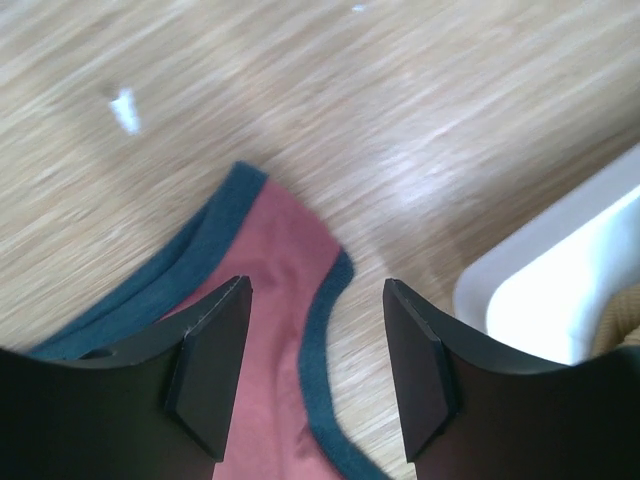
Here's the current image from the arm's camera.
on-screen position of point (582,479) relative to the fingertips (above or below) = below
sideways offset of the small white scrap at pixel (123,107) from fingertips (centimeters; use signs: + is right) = -9
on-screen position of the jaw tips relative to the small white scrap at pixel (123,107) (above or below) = below
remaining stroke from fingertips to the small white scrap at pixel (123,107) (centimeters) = 8
